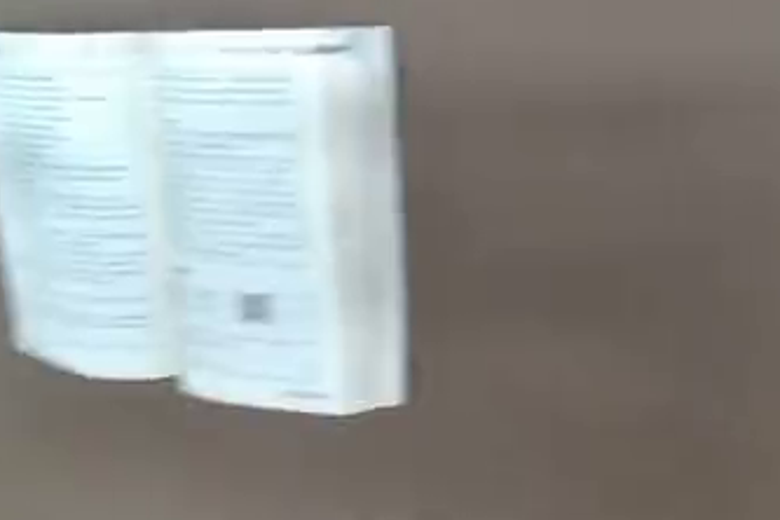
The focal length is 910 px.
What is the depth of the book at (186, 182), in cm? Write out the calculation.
Physical span ~ 23.8 cm
Edge pixels: (186, 32), (188, 393)
Span in the image = sqrt((188 - 186)**2 + (393 - 32)**2) = 361 px
Depth = focal length * physical span / span in the image = 910 * 23.8 / 361 = 60.0 cm
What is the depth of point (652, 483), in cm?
53.6
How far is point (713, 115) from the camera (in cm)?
46.9
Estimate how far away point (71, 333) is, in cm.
65.0
